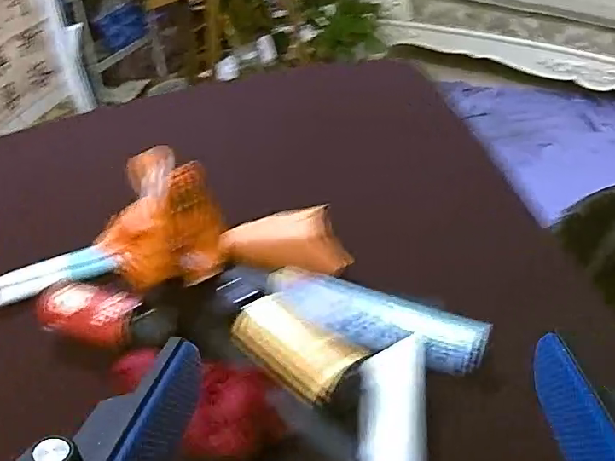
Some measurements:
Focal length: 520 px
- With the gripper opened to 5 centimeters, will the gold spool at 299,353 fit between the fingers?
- Yes.
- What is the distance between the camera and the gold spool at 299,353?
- Approximately 17.9 centimeters.
